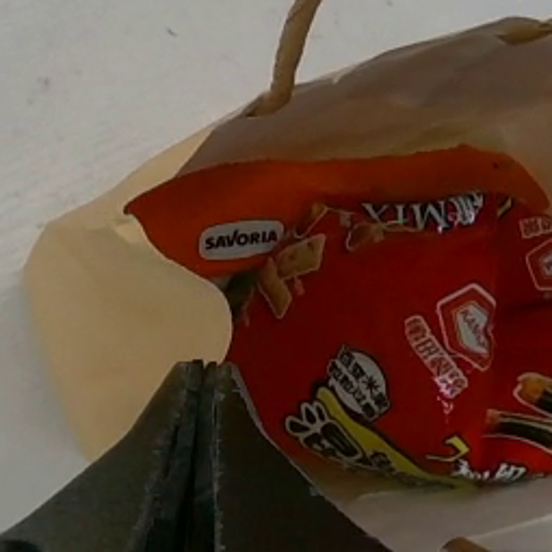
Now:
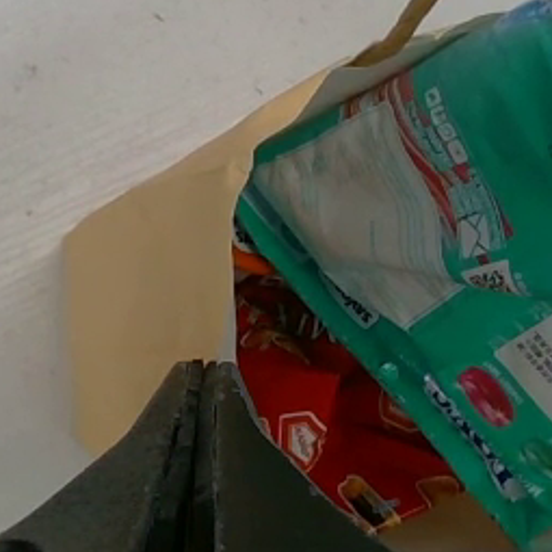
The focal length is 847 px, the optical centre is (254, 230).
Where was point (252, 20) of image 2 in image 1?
[264, 36]
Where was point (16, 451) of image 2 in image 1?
[23, 464]
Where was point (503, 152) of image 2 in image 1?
moved
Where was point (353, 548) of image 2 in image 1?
on the gripper
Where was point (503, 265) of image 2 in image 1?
moved
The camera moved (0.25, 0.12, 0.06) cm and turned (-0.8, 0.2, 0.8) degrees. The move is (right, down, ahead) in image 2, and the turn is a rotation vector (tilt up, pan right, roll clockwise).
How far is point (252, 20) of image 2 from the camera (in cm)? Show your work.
In image 1: (264, 36)
Lens distortion: small
Without the rotation = (264, 36) rotated by (0.8, -0.2, -0.8) degrees = (258, 23)
Parallax in x = 258 - 252 = 6 px, too small to triangulate
Depth by eye: about 37.3 cm
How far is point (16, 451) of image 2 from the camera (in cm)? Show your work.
In image 1: (23, 464)
Lens distortion: small
Without the rotation = (23, 464) rotated by (0.8, -0.2, -0.8) degrees = (24, 455)
Parallax in x = 24 - 16 = 8 px, too small to triangulate
Depth by eye: about 32.1 cm
